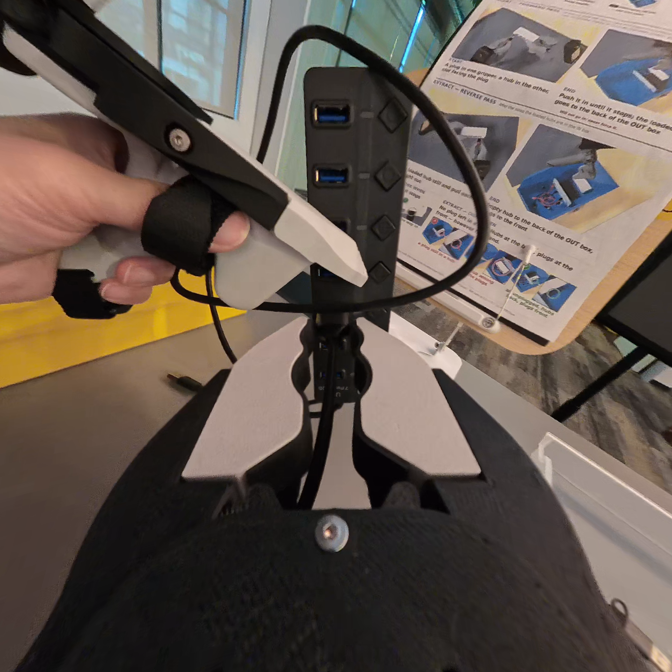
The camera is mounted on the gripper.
**Question:** Need the camera-distance difference: point (377, 277) minus point (308, 492). [cm]
**Answer:** Around 4.5 cm.

**Question:** I'm wondering how far point (106, 340) is from point (354, 68). [cm]
**Answer:** Around 29.5 cm.

**Question:** Tell me which of point (638, 258) and point (354, 68) is more distant from the lens.
**Answer:** Point (638, 258).

**Question:** Camera distance of point (369, 2)? [cm]
**Answer:** Around 332.4 cm.

**Question:** Camera distance of point (106, 340)? [cm]
**Answer:** Around 26.7 cm.

**Question:** Based on this photo, what's the distance between point (377, 277) and point (148, 58)? [cm]
**Answer:** Around 318.2 cm.

